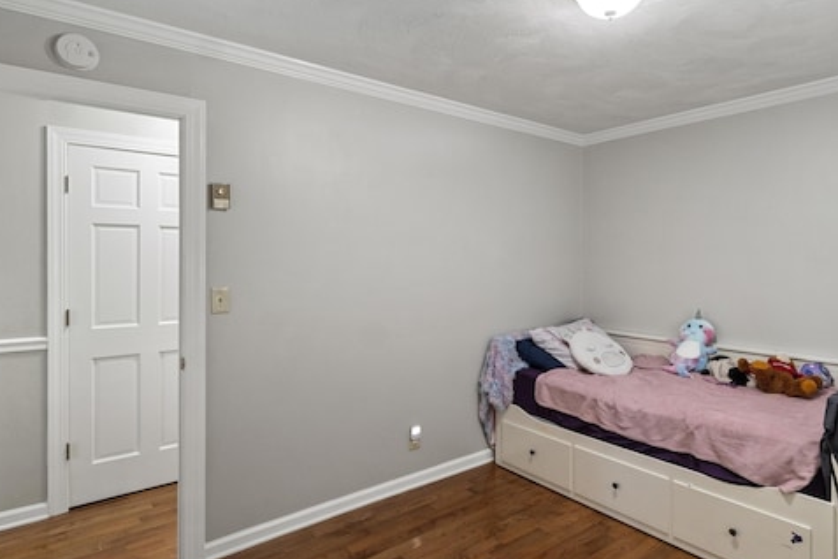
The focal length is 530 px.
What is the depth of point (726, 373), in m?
3.101
